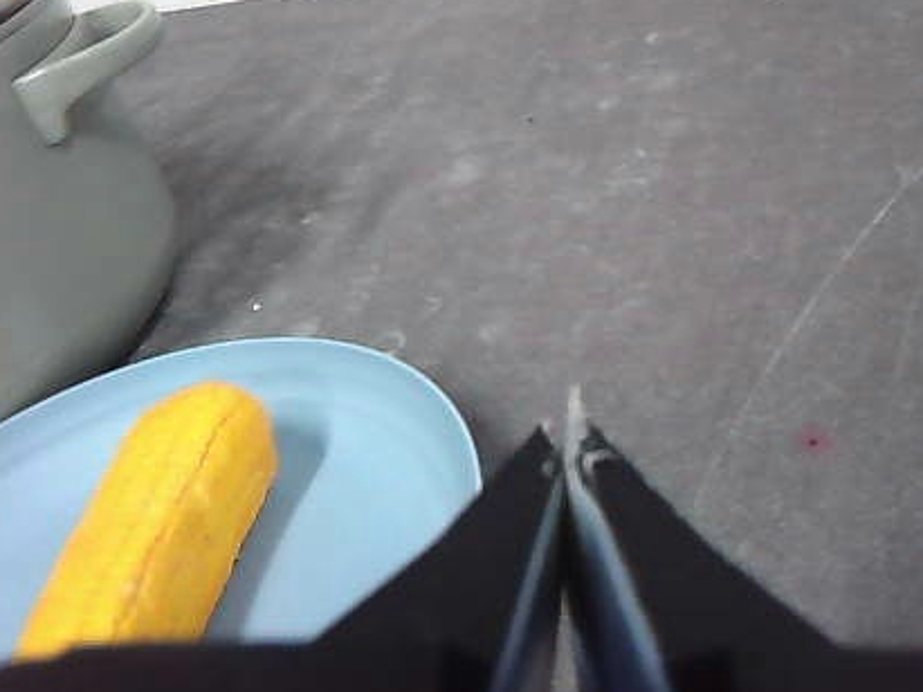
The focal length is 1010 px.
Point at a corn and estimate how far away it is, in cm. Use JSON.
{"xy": [142, 569], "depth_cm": 25.0}
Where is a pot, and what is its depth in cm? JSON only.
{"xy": [3, 201], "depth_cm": 32.6}
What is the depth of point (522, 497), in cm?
10.5
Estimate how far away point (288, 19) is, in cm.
75.0
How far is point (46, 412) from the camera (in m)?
0.337
